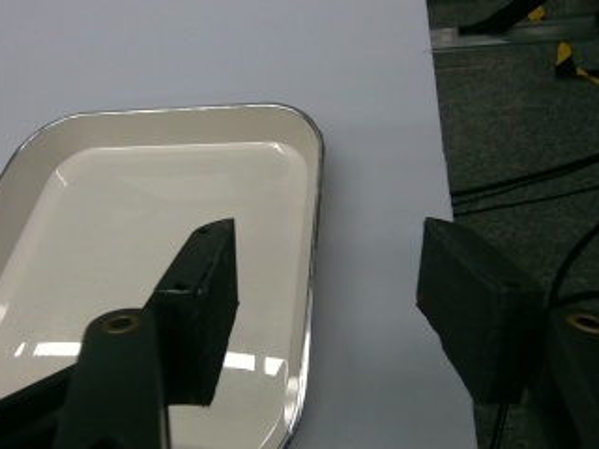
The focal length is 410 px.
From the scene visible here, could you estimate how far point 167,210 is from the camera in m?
0.183

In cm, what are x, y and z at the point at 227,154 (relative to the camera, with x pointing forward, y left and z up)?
(19.5, 3.5, 3.4)

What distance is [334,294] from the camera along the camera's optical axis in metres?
0.151

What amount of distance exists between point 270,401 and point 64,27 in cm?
28.7

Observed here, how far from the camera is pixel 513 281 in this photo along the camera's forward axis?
0.071 m

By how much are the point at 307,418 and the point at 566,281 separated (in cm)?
79.7

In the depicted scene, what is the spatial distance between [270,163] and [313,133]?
0.028m

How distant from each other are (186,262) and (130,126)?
0.476 feet

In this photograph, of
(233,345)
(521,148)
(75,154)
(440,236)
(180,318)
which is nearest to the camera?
(180,318)

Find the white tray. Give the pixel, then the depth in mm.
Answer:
[133,216], 184 mm

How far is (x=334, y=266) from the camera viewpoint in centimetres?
15.7

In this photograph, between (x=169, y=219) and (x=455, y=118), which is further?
(x=455, y=118)

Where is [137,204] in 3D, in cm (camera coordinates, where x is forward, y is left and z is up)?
(18.7, 7.5, 0.9)

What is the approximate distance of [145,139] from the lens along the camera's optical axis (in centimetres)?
20.4

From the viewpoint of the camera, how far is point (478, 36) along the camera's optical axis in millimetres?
1100

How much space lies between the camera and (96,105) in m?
0.229

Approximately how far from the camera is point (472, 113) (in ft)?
3.206

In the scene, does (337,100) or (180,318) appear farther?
(337,100)
